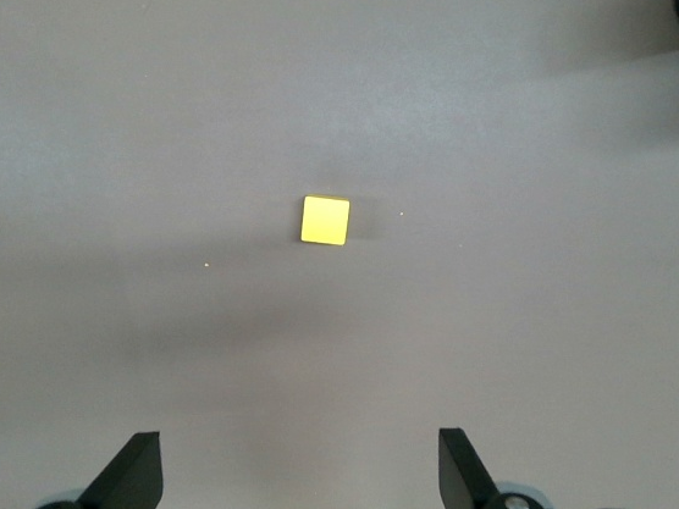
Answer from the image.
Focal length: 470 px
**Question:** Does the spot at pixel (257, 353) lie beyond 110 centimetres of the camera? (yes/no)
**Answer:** no

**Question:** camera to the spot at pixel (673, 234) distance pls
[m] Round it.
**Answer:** 0.57

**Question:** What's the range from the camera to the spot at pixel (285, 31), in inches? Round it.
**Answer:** 21

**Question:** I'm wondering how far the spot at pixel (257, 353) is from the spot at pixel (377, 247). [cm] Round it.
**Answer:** 21

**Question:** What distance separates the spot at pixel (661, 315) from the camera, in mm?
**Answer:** 590

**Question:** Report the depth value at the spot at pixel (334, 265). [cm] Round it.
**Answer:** 58

